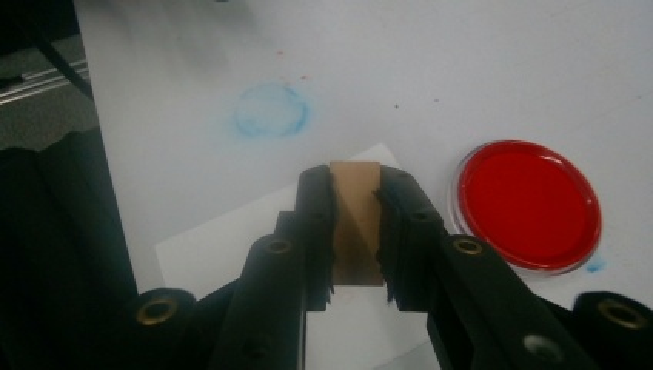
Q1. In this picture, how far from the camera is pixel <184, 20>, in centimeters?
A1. 25.8

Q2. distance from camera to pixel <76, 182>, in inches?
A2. 8.3

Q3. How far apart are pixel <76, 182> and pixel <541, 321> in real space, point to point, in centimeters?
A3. 25.0

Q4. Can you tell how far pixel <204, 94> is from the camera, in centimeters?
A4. 22.8

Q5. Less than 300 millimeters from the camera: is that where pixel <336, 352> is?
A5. yes

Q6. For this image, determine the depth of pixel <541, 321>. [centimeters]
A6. 5.2

